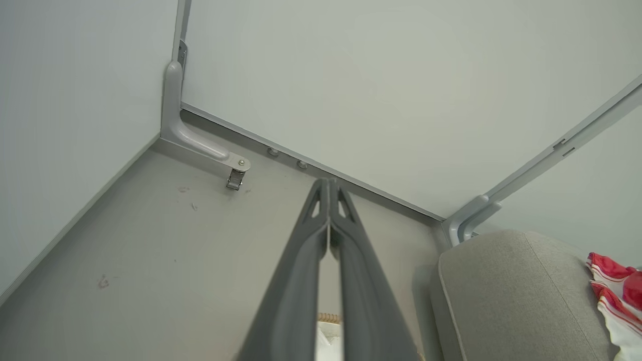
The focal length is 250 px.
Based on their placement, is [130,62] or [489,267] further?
[489,267]

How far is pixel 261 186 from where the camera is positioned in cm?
68.5

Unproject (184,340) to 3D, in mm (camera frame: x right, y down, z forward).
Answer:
(-228, 281, 395)

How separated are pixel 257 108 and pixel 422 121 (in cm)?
42.9

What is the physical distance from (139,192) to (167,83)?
0.241 metres

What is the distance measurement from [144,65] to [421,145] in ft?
2.105

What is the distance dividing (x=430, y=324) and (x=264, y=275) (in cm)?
46.4

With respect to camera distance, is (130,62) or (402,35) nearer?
(130,62)

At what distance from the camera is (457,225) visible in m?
0.864

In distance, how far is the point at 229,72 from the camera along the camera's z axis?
577mm

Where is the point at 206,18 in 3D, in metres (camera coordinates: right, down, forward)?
(-0.241, -0.323, 0.502)

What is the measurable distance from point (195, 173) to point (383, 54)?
52.8 cm

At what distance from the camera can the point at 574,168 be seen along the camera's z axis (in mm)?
701

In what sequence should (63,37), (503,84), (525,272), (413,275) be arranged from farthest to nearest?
(413,275) > (503,84) > (525,272) > (63,37)

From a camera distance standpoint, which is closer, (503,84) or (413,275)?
(503,84)

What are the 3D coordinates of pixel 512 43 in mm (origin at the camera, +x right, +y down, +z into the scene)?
(401, -272, 499)

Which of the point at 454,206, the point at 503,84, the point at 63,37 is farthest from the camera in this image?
the point at 454,206

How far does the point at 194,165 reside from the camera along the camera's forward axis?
62.4 cm

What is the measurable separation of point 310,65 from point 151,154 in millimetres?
439

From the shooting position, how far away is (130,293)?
400mm

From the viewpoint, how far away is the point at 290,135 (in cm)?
68.6

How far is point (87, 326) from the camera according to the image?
34.6 cm

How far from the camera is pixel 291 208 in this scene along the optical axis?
0.685 metres
